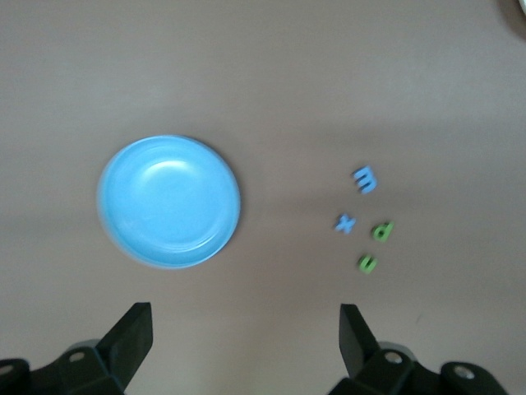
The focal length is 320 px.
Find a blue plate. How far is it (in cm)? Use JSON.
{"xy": [169, 202], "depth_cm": 48.3}
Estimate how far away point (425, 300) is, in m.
0.554
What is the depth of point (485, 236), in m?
0.529
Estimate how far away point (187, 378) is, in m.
0.574
